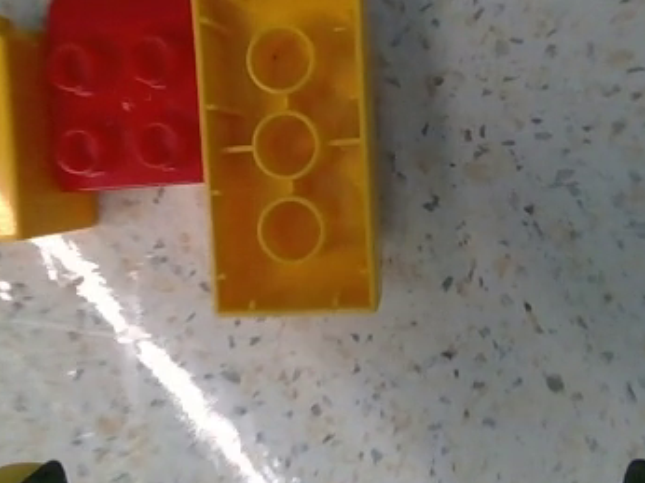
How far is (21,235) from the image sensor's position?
13.7cm

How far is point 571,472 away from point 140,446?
96 mm

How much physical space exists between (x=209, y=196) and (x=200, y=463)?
68mm

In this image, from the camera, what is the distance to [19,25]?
0.539ft

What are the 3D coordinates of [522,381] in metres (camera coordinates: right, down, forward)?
(0.043, 0.030, 0.155)

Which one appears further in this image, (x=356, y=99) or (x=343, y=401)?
(x=343, y=401)

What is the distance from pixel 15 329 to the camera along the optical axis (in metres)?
0.17

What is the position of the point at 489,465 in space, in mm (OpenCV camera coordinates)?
(36, 48, 158)

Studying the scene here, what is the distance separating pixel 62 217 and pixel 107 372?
40 mm

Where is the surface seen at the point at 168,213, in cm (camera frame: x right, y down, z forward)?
(-3.4, -0.6, 16.3)

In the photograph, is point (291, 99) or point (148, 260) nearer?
point (291, 99)

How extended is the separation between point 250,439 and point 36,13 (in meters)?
0.11

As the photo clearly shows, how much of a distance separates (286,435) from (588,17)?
11.0 cm

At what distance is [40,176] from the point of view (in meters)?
0.14

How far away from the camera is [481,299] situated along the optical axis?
0.15 meters

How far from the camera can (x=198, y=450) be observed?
16.8cm

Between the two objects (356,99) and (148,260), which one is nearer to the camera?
(356,99)

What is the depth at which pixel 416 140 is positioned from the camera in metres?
0.15

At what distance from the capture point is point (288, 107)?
0.450ft

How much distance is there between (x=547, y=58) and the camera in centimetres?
14.7

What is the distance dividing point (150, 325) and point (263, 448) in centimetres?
3.8
